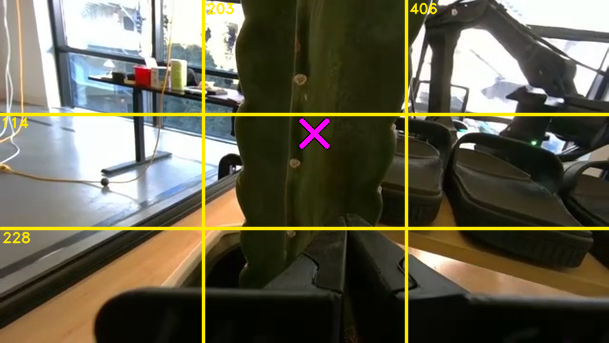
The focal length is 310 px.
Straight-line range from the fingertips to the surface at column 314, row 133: 0.034 m.
